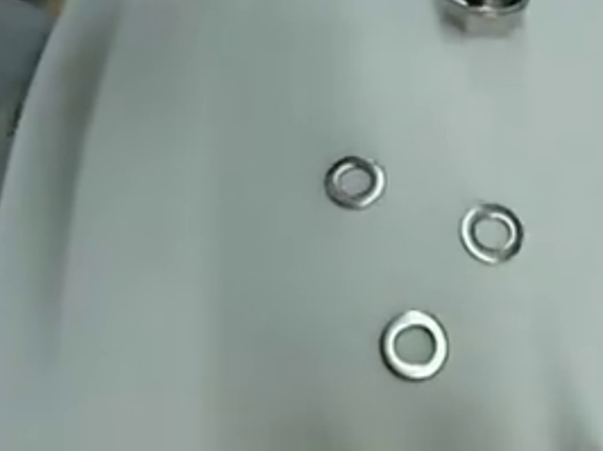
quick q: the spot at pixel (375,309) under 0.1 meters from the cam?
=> Nope
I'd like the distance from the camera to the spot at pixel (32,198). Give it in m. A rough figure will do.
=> ~0.20 meters
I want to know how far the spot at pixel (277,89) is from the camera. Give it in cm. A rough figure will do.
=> ~18 centimeters
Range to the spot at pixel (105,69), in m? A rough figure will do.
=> ~0.22 meters
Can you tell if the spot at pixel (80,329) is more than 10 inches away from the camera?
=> Nope
